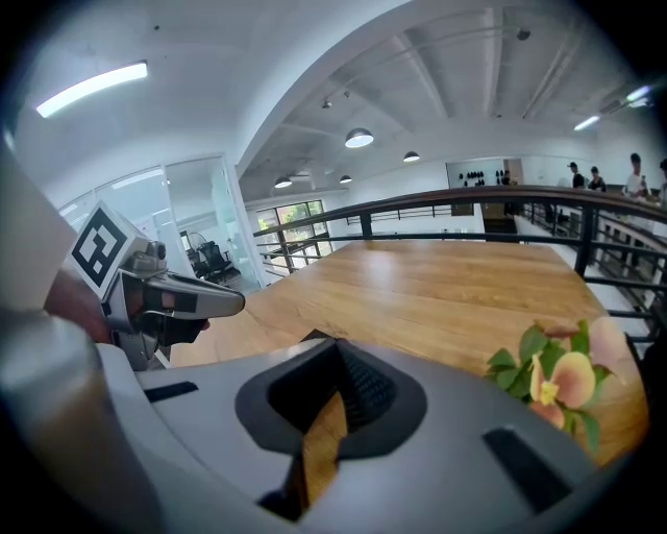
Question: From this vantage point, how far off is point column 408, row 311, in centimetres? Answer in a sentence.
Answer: Point column 408, row 311 has a depth from the camera of 29.5 cm.

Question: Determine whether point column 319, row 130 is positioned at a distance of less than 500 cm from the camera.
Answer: yep

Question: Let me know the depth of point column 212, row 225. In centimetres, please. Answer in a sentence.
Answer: Point column 212, row 225 lies at roughly 328.1 cm from the camera.

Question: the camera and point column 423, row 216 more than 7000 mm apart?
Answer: nope

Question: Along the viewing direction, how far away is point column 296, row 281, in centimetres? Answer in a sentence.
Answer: Relative to the camera, point column 296, row 281 sits at a depth of 57.0 cm.

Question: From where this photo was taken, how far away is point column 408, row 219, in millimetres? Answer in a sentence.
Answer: The depth of point column 408, row 219 is 5516 mm.

